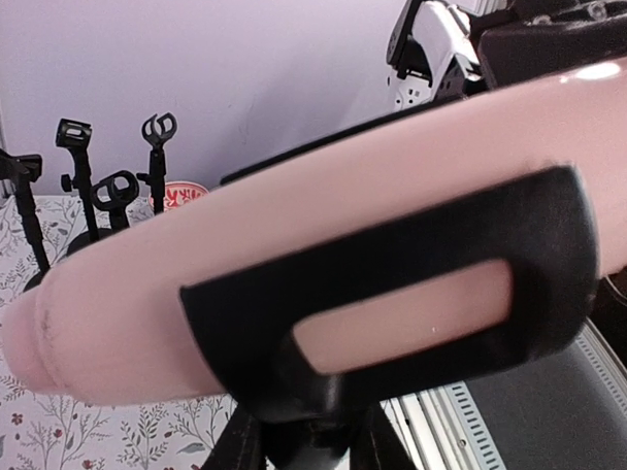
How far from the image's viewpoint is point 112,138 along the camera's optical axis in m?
0.633

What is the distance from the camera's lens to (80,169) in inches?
16.34

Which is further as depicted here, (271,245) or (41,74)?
(41,74)

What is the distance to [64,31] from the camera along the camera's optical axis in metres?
0.471

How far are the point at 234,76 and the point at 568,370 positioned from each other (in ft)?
2.760

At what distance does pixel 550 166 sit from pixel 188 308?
5.5 centimetres

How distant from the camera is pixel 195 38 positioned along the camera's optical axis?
555mm

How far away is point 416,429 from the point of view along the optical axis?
39.0cm

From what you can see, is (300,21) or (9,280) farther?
(300,21)

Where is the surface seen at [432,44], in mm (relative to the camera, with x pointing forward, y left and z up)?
(312, -124, 195)

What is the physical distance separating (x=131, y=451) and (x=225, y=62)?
639 mm

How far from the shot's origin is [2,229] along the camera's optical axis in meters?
0.496

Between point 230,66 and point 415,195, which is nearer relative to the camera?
point 415,195

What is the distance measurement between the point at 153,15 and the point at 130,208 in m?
0.375

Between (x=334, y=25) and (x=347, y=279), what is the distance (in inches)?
26.77

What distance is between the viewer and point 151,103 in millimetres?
611

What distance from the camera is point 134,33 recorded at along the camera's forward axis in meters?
0.517

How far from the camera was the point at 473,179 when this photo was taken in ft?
0.136

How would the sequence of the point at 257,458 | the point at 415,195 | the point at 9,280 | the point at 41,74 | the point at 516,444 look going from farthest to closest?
the point at 41,74 → the point at 9,280 → the point at 516,444 → the point at 257,458 → the point at 415,195

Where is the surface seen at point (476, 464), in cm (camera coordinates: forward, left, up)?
(35.2, -21.1, -29.4)

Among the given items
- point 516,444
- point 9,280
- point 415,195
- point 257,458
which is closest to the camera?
point 415,195

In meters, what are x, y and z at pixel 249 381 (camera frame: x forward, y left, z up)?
(0.050, 0.010, -0.023)

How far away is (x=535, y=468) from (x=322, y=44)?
2.601 ft
